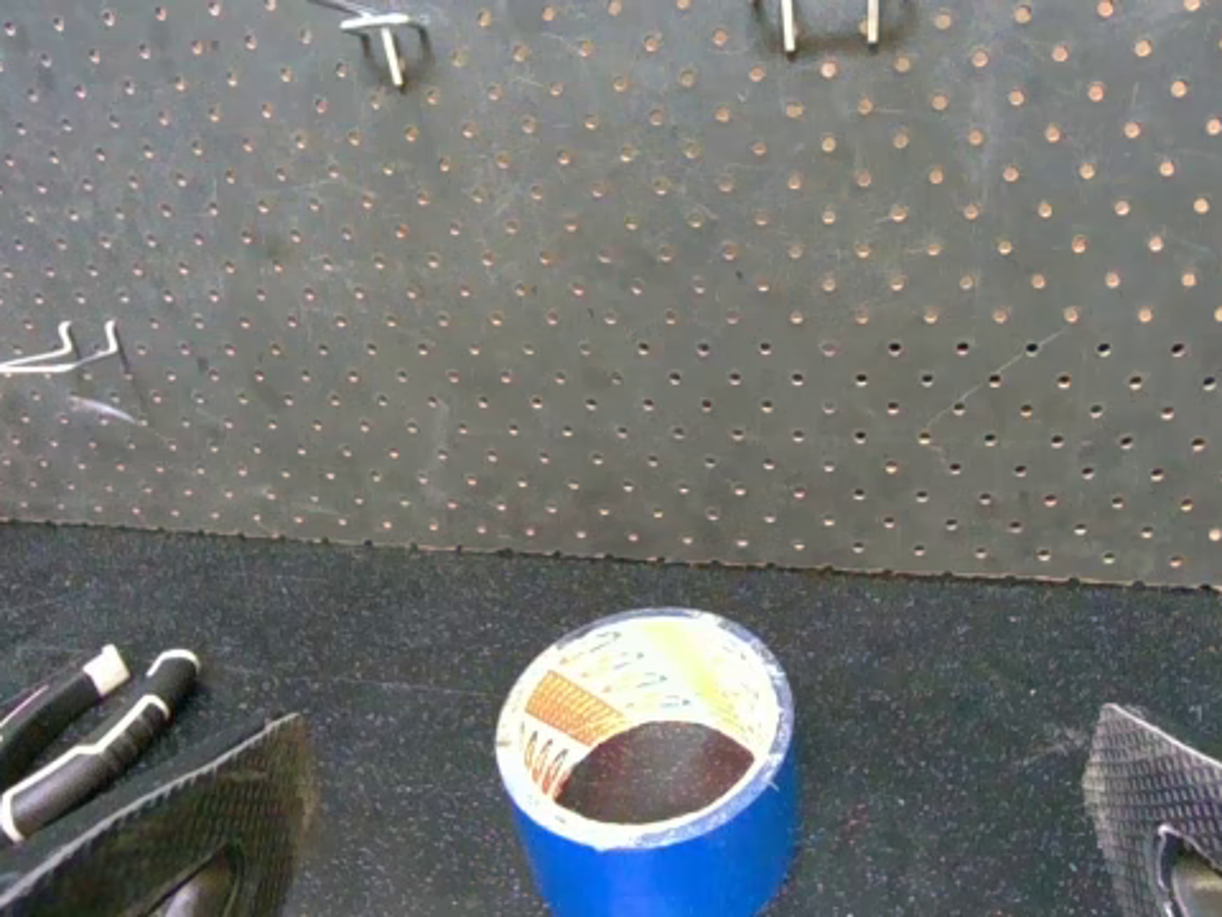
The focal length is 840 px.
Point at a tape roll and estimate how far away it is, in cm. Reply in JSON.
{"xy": [645, 729], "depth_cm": 30.8}
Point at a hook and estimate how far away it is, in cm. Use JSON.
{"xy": [29, 365], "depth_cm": 43.1}
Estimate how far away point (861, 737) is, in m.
0.298
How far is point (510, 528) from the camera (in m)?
0.412
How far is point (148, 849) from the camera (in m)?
0.069
